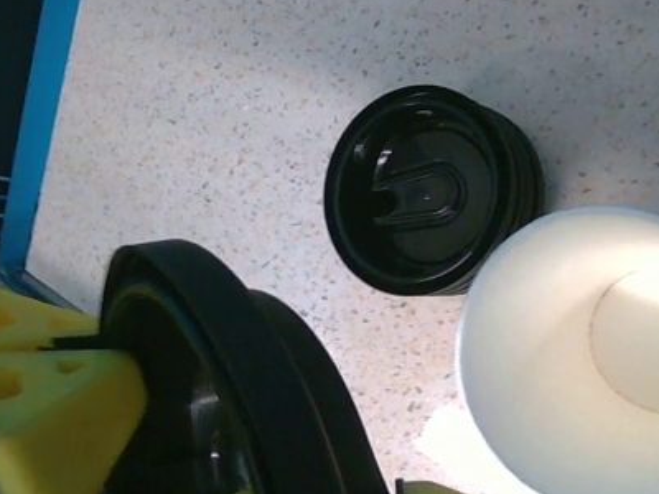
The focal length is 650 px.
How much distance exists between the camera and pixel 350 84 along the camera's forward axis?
0.37 metres

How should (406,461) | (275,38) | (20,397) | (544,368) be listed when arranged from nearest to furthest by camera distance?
(20,397) < (544,368) < (406,461) < (275,38)

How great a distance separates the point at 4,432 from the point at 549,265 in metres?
0.17

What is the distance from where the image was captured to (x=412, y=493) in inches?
3.26

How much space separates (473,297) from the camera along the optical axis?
20.0 centimetres

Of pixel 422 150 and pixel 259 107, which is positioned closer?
pixel 422 150

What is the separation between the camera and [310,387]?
0.08 metres

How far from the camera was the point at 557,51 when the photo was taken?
0.30 m

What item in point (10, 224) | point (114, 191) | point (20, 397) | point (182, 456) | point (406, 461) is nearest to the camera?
point (20, 397)

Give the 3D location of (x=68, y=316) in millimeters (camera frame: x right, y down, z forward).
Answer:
(-56, 15, 137)

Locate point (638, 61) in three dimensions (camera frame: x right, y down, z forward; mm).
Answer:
(132, -79, 278)

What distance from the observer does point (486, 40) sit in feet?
1.05

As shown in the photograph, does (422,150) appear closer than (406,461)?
Yes

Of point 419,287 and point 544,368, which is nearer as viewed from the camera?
point 544,368

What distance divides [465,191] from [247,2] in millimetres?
225

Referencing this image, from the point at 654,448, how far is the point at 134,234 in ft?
1.23

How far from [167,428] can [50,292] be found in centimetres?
47.4

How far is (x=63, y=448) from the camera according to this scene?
10.7cm

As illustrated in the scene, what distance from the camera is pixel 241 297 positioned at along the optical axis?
0.08m

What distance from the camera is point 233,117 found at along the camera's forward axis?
0.42 m

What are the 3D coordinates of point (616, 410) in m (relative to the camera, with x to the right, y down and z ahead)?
(0.123, 0.070, 0.272)

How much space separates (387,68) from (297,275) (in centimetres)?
12.9

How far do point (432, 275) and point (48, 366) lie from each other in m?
0.18
